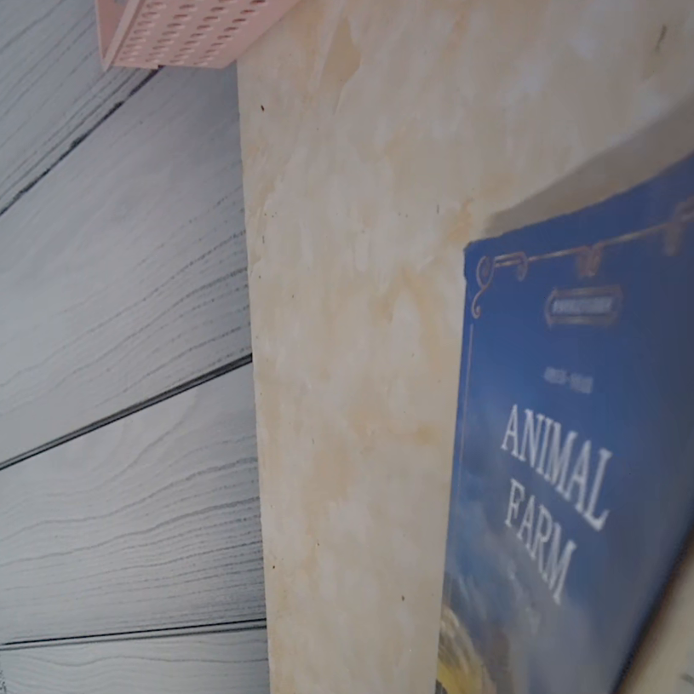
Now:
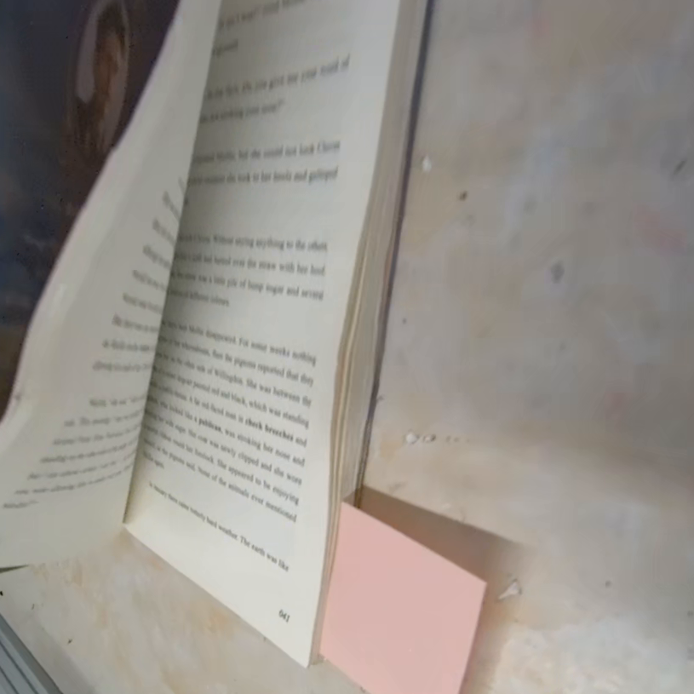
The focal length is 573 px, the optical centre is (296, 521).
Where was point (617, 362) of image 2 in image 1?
out of view
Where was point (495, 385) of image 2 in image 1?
out of view
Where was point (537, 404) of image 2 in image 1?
out of view
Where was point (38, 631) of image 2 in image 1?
out of view
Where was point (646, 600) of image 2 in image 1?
out of view
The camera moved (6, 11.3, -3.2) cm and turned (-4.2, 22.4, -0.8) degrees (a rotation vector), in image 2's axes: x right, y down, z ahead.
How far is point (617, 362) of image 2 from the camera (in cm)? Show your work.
In image 1: out of view, so can't triangulate
Estimated depth ≈ 12.1 cm
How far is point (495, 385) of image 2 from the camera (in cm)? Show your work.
In image 1: out of view, so can't triangulate
Estimated depth ≈ 14.2 cm
